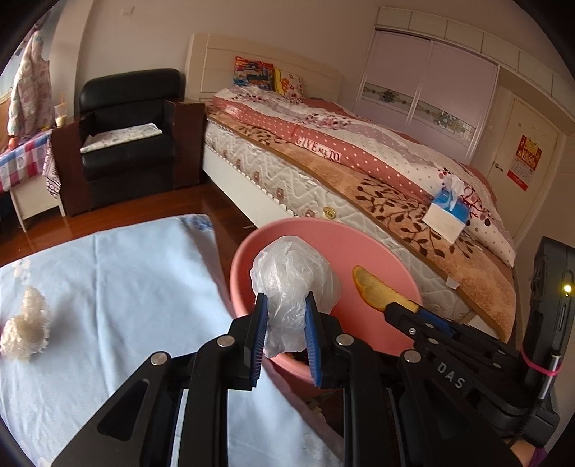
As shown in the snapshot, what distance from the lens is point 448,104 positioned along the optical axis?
5.443ft

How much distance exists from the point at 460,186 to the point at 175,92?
1.81 meters

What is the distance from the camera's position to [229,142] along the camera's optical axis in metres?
0.96

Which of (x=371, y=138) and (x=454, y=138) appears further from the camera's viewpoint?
(x=454, y=138)

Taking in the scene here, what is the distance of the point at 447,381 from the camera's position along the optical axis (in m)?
0.05

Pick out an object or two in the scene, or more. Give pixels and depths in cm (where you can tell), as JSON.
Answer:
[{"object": "whitish foam net", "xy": [25, 327]}, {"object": "black armchair", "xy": [132, 132], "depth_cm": 93.9}, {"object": "blue tissue box", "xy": [447, 212], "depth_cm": 40.0}, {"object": "crumpled clear plastic bag", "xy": [293, 283]}, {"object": "light blue cloth", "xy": [125, 287], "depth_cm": 19.6}, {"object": "bed", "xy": [359, 172], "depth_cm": 60.9}]

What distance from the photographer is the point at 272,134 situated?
780mm

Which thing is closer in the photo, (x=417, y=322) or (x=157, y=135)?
(x=417, y=322)

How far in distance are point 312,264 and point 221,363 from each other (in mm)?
76

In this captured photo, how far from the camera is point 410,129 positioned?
217.9 centimetres

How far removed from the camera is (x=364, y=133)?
651 mm

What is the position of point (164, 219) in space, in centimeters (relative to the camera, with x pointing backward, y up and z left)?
(-26.8, 3.4, 16.6)

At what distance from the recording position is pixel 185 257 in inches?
9.31

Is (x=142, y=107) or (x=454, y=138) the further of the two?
(x=454, y=138)

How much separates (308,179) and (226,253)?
20.29 inches

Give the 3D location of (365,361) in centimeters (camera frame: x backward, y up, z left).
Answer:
(-6.6, -4.1, -2.8)

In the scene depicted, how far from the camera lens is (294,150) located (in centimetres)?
69.6

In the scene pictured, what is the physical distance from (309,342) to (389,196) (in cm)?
53.7
